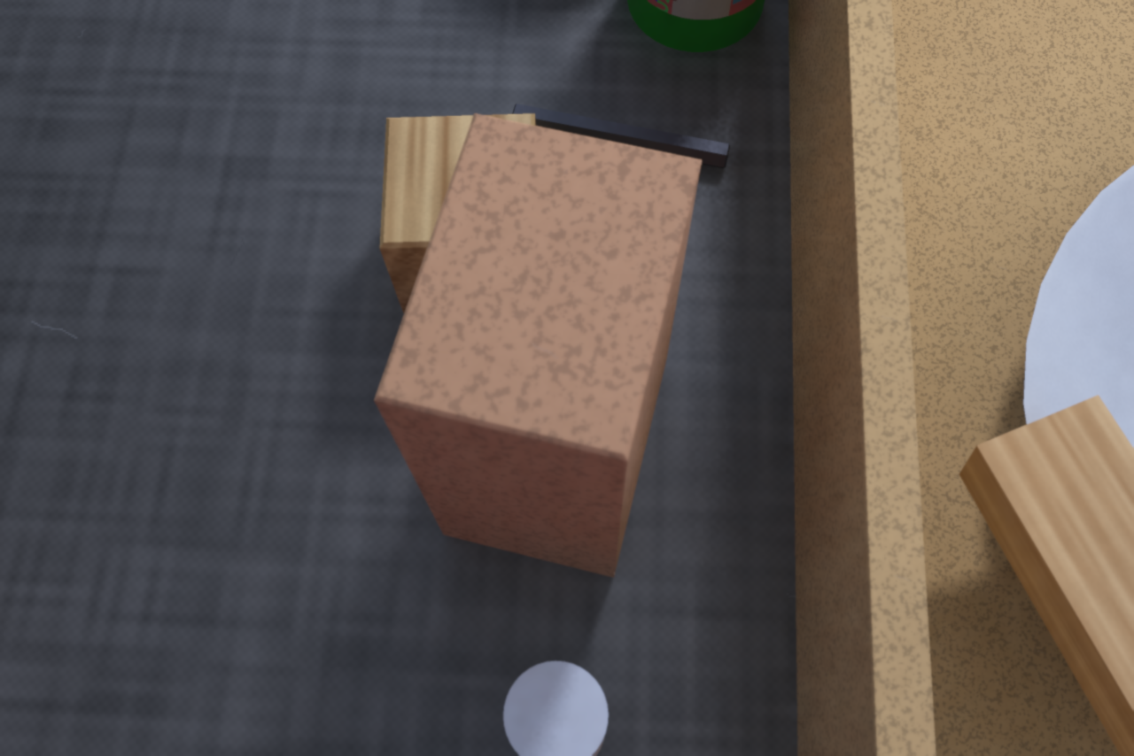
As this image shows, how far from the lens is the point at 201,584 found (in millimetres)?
274

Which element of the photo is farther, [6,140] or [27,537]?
[6,140]

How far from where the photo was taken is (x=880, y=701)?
189mm

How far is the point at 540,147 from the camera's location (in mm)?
205

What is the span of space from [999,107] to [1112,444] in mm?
133

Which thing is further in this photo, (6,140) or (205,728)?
(6,140)

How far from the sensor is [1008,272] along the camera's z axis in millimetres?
301

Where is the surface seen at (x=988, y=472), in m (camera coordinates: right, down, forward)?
(0.094, 0.021, 0.237)

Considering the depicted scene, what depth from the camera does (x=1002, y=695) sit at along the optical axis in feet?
0.845

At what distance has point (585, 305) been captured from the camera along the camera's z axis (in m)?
0.192

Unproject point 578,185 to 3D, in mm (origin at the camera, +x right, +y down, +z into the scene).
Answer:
(2, -37, 202)

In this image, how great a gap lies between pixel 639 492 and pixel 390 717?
0.085 metres

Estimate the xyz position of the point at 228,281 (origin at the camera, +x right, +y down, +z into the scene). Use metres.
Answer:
(-0.098, -0.028, 0.308)

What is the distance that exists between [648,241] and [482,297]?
33 millimetres

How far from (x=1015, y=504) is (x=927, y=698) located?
62 millimetres

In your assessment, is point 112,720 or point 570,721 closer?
point 570,721

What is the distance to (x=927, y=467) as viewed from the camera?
0.280 meters

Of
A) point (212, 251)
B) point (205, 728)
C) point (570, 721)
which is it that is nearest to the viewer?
point (570, 721)

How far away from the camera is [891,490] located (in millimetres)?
203

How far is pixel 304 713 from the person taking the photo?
26.2cm

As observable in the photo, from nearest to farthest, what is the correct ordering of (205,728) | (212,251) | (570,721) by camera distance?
1. (570,721)
2. (205,728)
3. (212,251)

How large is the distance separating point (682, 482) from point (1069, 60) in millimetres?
184

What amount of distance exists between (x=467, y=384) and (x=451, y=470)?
35 millimetres
